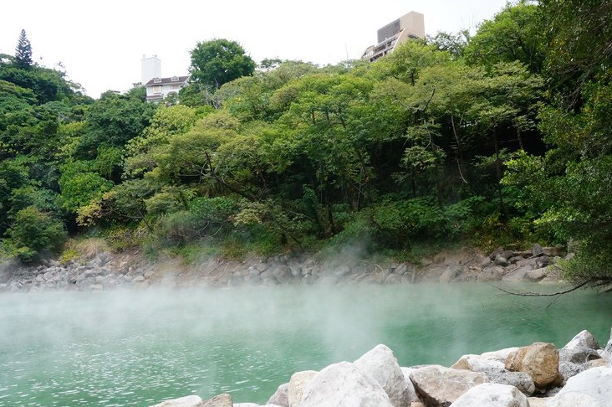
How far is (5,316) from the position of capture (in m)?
15.7

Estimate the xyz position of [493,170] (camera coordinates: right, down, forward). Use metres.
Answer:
(7.36, -1.30, 18.72)

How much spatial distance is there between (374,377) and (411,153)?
48.1 feet

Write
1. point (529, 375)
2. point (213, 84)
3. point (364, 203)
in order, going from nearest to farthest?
1. point (529, 375)
2. point (364, 203)
3. point (213, 84)

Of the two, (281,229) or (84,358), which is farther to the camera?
(281,229)

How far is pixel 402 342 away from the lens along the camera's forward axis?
813 centimetres

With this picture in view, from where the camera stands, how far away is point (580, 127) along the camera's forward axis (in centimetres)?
740

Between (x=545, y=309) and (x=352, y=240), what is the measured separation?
9.32 metres

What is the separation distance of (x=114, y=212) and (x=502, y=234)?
790 inches

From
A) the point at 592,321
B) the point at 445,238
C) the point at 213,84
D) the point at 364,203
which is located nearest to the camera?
the point at 592,321

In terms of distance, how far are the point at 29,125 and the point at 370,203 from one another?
2326 centimetres

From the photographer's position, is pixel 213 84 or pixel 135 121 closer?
pixel 135 121

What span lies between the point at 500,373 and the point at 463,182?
15586mm

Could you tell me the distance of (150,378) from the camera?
7.39 metres

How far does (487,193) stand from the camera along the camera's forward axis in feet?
60.8

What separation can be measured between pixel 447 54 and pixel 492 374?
54.3 feet

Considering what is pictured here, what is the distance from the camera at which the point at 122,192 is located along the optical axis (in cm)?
2560

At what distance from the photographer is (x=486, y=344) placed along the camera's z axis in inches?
291

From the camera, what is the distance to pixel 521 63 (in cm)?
1667

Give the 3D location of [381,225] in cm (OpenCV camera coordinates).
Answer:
(284, 83, 1809)

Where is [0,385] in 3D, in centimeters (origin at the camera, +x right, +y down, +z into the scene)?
(-459, 276, 772)

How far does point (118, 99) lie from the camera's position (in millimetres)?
32436

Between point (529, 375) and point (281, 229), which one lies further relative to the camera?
point (281, 229)
